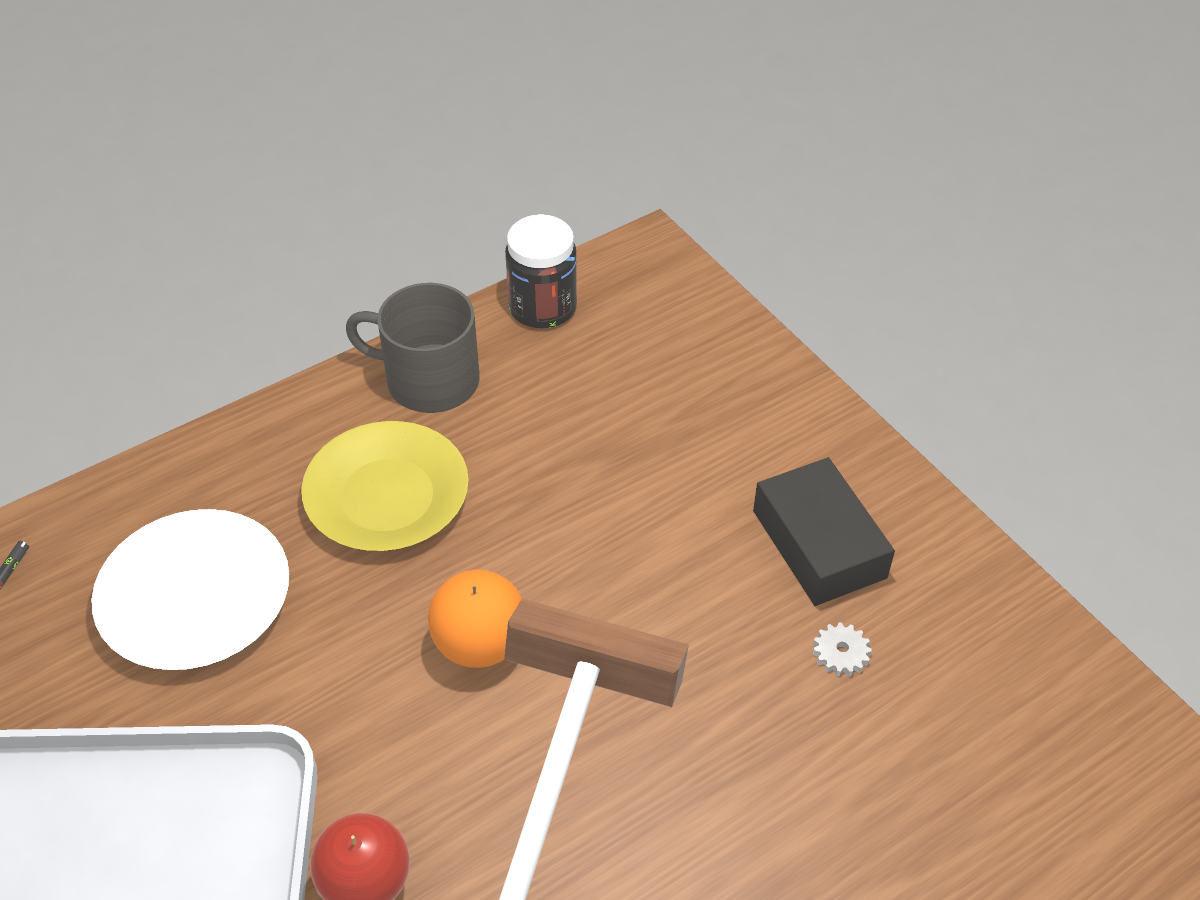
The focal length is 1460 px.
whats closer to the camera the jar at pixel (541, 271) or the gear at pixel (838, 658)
the gear

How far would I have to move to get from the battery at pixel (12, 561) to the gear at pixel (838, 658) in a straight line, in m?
0.69 m

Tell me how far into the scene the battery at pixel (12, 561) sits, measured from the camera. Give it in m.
1.22 m

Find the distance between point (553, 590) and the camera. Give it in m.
1.21 m

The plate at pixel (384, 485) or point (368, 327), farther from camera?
point (368, 327)

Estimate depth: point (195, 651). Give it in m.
1.16 m

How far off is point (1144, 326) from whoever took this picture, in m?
2.74 m

